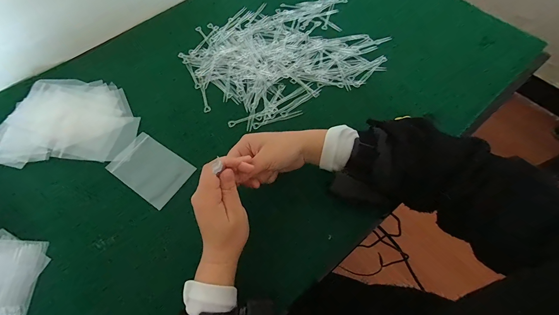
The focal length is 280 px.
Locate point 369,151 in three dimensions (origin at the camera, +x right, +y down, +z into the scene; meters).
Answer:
(0.113, -0.007, 0.349)

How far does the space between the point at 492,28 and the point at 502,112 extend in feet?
2.904

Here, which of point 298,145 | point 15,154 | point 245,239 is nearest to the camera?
point 245,239

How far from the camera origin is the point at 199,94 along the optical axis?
49.1 cm

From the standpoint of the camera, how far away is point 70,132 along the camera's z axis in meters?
0.450

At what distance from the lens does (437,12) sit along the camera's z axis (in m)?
0.639

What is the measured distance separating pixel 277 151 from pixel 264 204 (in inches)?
8.12

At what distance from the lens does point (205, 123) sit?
18.36 inches

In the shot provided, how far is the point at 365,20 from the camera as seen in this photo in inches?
31.69

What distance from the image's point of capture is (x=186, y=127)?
46.3 cm

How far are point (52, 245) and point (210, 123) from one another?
282mm

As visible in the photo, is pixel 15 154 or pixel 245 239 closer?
pixel 245 239

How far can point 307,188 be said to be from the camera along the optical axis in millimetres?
522

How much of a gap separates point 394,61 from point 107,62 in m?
0.760

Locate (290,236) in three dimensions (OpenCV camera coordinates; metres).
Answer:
(0.020, 0.151, 0.528)

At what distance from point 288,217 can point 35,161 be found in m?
0.429

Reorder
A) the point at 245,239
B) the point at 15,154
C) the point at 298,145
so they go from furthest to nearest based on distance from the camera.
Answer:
the point at 15,154, the point at 298,145, the point at 245,239

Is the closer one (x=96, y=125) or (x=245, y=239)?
(x=245, y=239)

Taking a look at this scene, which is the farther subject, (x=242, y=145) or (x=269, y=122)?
(x=269, y=122)

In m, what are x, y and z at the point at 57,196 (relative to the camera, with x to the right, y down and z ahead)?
(-0.332, 0.059, 0.405)

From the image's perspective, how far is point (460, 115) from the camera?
31.48 inches

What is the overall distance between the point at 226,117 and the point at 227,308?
291 mm

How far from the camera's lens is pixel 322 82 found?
1.615 feet
